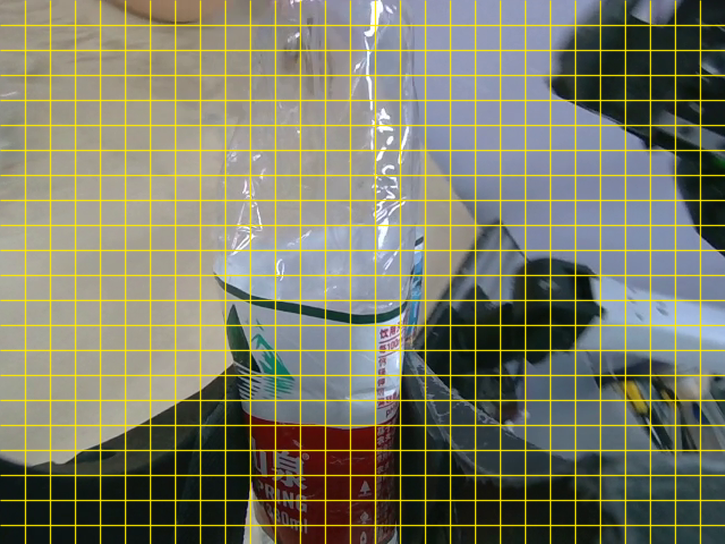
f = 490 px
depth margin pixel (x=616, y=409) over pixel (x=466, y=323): 259 millimeters
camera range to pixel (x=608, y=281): 476 millimeters
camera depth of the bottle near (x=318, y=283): 97 millimeters
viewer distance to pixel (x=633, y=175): 668 millimeters
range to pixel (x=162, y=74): 413 millimeters
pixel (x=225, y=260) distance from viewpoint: 100 millimeters
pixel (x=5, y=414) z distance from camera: 241 millimeters
